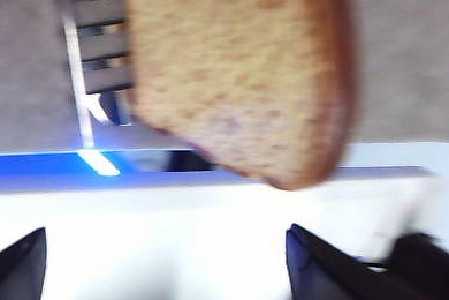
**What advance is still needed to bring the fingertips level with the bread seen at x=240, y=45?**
About 9.7 centimeters.

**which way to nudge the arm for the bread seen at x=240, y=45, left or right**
Right.

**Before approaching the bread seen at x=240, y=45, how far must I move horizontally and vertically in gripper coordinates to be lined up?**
Right by 3.0 centimeters, up by 3.2 centimeters.

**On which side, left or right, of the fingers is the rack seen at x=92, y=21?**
Left.

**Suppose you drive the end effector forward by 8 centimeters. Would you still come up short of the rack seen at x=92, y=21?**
Yes.

